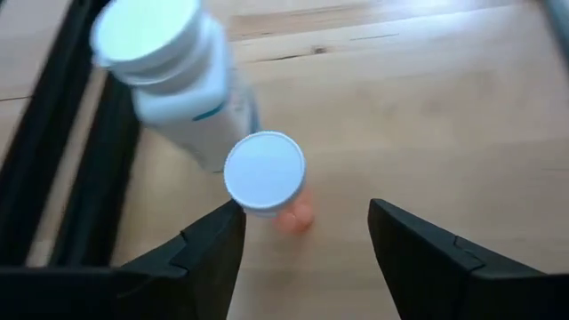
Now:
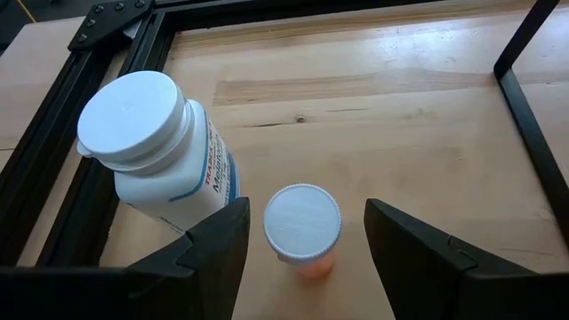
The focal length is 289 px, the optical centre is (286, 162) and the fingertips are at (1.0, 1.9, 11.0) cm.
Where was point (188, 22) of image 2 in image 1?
out of view
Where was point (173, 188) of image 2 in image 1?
[196, 105]
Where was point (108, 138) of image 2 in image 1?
[126, 46]
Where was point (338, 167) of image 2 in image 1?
[362, 96]
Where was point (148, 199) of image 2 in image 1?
[170, 118]
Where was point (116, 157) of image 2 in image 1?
[136, 67]
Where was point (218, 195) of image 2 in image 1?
[240, 117]
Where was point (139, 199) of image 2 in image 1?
[161, 118]
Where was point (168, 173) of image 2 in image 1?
[190, 90]
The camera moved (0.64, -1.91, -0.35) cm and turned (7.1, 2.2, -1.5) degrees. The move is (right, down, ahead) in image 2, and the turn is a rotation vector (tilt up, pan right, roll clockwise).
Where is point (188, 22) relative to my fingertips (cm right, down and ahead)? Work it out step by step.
Match in image 1: out of view, so can't triangulate
Depth by eye ≈ 25.7 cm
Right of the camera ≈ -8.8 cm
Down from the camera ≈ -12.6 cm
Offset = (right, down, depth) - fingertips = (-8.8, -12.6, 25.7) - (1.0, 1.9, 11.0) = (-9.8, -14.5, 14.7) cm
Between the fingers? no
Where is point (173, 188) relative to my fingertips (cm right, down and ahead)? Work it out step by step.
Match in image 1: (196, 105)
Lens distortion: small
Corrected for the turn = (196, 105) rotated by (-7.1, -2.2, 1.5) degrees = (186, 139)
Disparity in y = 139 - 188 = -49 px
Pixels from centre = 139 - 162 = -23 px
Depth = (focal length * move down - pixels from centre * move ahead) / disparity = (289 * (-1.91) - (-23) * (-0.35)) / (-49) = (-551.99 - 8.05) / (-49) = -560.04 / (-49) = 11.4 cm
Right of the camera = (x - centre x) * depth / focal length = (173 - 286) * 11.4 / 289 = -4.5 cm
Down from the camera = (y - centre y) * depth / focal length = (188 - 162) * 11.4 / 289 = 1.0 cm
Offset = (right, down, depth) - fingertips = (-4.5, 1.0, 11.4) - (1.0, 1.9, 11.0) = (-5.5, -0.9, 0.4) cm
Between the fingers? no
